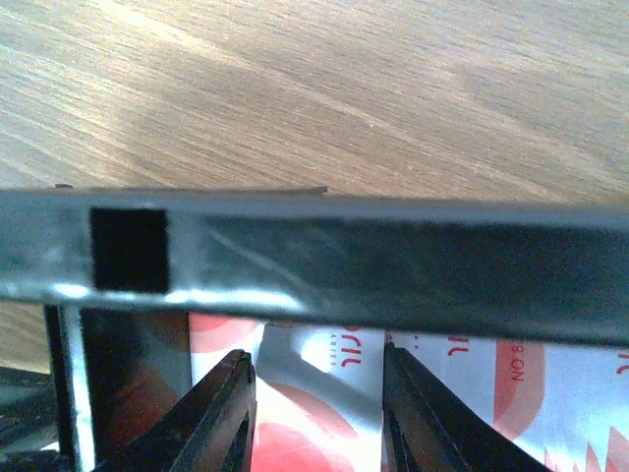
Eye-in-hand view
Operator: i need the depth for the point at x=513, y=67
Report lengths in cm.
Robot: 9.5 cm
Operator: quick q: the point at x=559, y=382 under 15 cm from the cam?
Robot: Yes
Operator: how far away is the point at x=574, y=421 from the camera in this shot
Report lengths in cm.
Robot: 9.3 cm
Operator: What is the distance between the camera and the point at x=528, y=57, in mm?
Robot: 94 mm
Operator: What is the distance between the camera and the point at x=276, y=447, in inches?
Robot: 4.1 in
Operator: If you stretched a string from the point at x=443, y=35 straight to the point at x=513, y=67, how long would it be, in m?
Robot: 0.019 m
